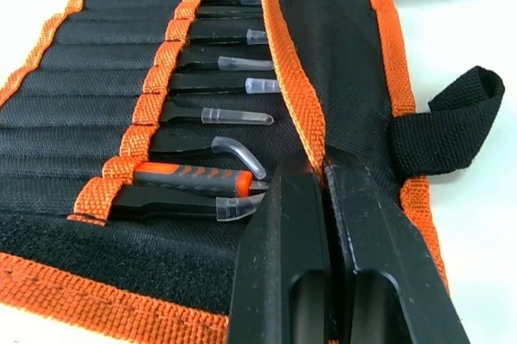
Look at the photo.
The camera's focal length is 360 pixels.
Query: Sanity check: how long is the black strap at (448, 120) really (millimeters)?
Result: 43 mm
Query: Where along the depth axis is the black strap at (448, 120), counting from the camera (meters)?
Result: 0.119 m
